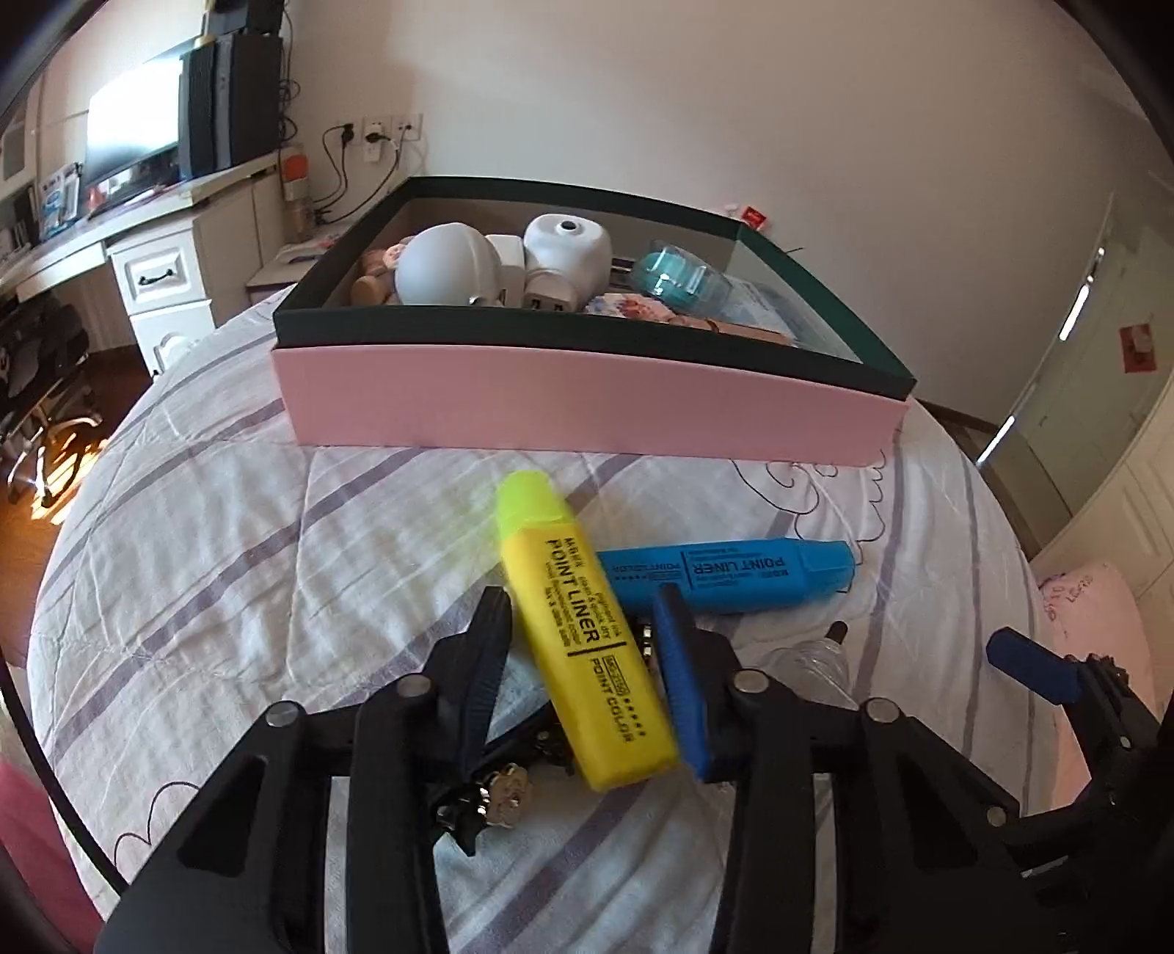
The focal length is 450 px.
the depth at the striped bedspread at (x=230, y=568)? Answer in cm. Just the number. 11.5
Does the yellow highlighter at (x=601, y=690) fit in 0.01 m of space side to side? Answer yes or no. No.
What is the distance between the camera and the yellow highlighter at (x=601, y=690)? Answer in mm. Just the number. 97
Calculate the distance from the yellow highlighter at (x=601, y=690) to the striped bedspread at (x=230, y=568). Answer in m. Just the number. 0.123
